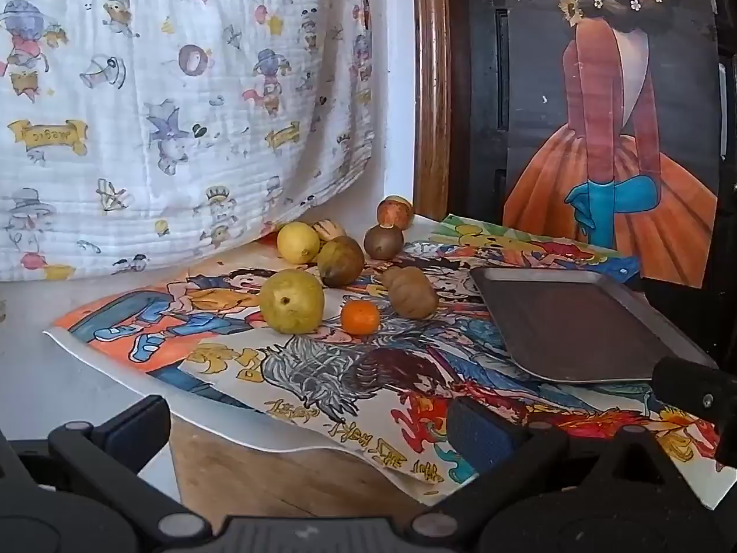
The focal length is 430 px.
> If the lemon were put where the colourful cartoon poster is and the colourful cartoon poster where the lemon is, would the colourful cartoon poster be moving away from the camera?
yes
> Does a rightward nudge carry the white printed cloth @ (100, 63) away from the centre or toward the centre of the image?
toward the centre
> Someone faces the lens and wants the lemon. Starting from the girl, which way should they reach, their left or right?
right
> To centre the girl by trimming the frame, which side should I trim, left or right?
left
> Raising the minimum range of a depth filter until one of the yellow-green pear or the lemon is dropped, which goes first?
the yellow-green pear
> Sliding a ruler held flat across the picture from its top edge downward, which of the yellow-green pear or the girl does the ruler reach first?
the girl
